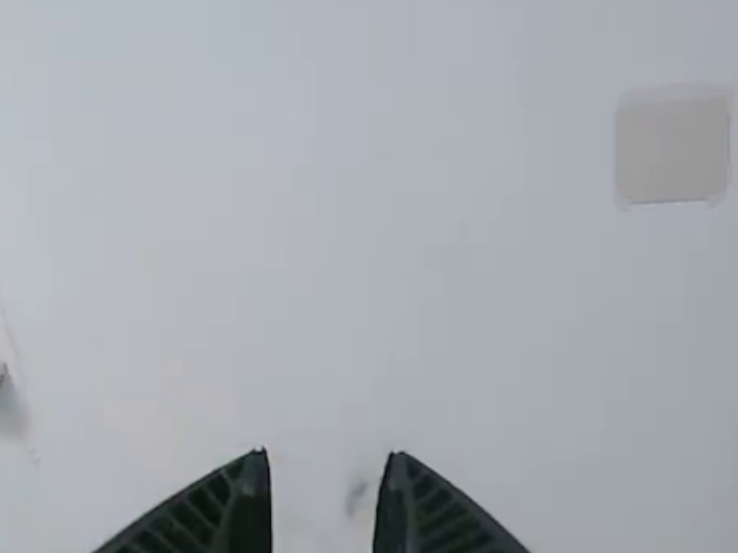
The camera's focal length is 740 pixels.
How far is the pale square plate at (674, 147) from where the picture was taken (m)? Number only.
0.431
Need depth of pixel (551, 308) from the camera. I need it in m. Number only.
0.471
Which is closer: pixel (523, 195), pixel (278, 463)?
pixel (523, 195)
